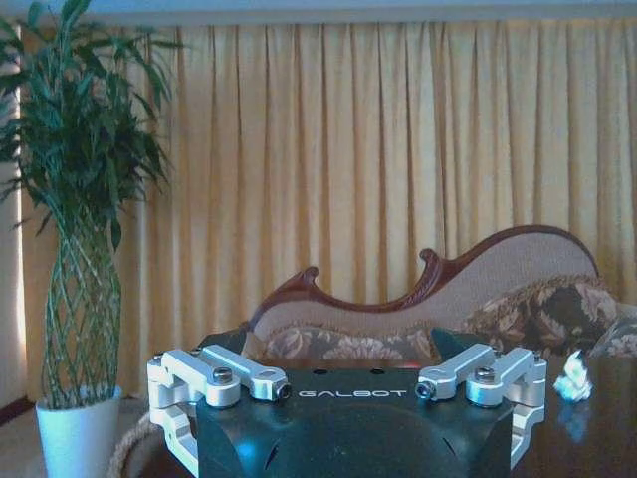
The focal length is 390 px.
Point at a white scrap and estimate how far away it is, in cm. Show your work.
Position in the image: (573, 378)
Edges: (554, 382), (587, 373)
Size in the image = sqrt((587 - 554)^2 + (382 - 373)^2) = 34 px
Real size ≈ 4.2 cm
Distance = focal length * real size / size in the image = 390 * 4.2 / 34 = 48.2 cm
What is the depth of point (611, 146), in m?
2.383
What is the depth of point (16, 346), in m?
2.310
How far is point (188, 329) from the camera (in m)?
2.376
